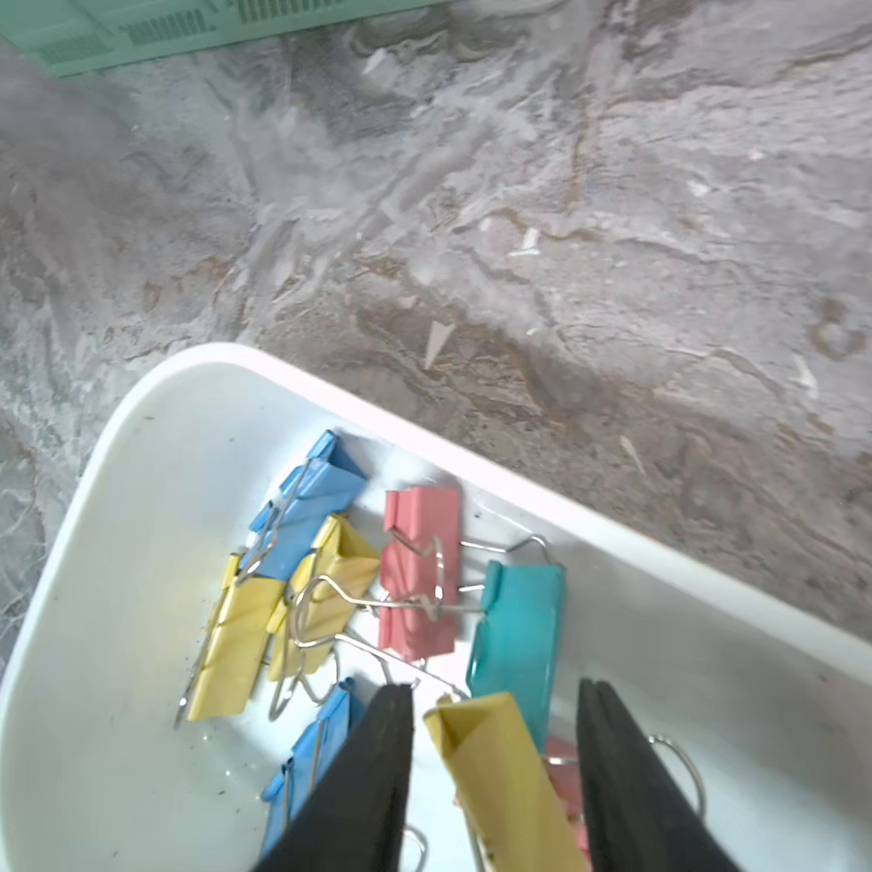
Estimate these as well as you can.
Tell me the gap between the fingertips and the teal clip at [519, 635]. Report lengths in inches.
Answer: 2.0 inches.
Still short of the pink clip at [421, 565] after the jaws advance 4 inches straight ahead? (yes/no)
Answer: No.
so is the pink clip at [421, 565] left of the tool tip or what
(yes/no)
Answer: Yes.
